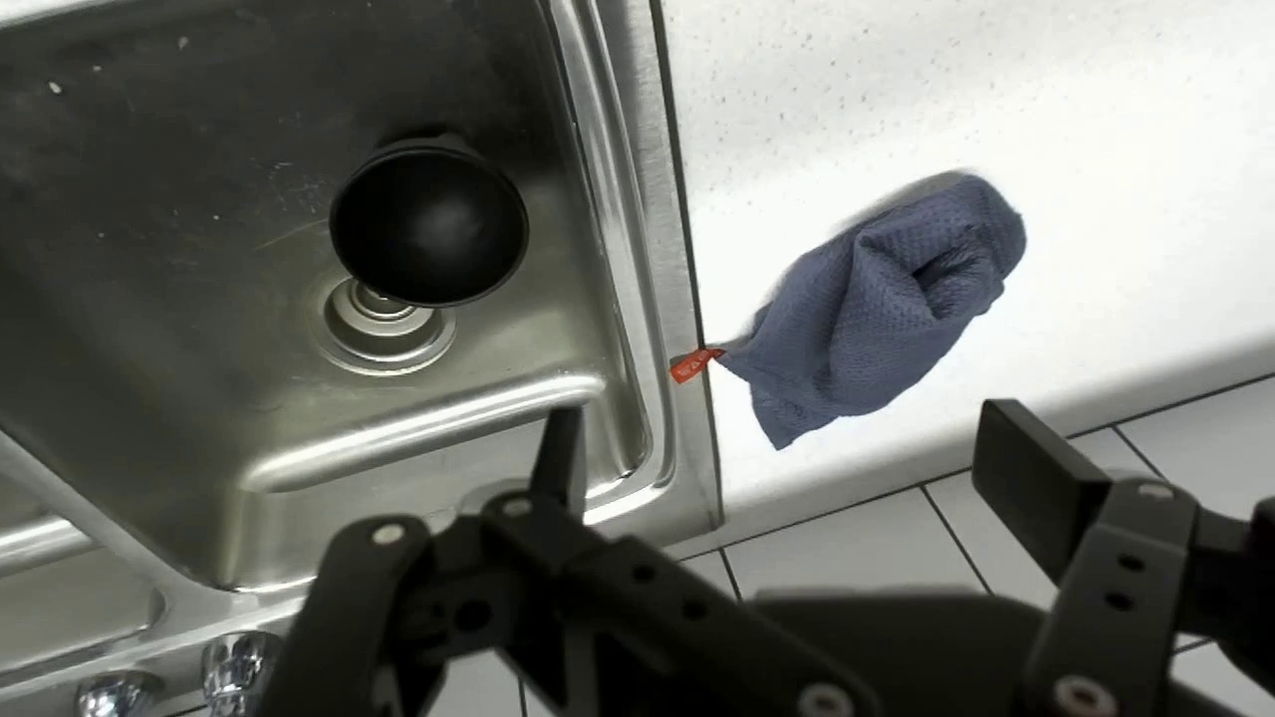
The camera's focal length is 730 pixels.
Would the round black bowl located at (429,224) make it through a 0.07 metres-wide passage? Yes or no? No
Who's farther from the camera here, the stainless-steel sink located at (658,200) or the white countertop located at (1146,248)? The white countertop
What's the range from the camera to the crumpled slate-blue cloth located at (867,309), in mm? ~447 millimetres
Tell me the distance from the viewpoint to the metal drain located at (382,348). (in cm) ~61.4 centimetres
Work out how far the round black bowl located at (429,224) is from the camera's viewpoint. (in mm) ~485 millimetres
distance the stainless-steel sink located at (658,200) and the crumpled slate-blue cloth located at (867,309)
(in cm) ~14.6 centimetres
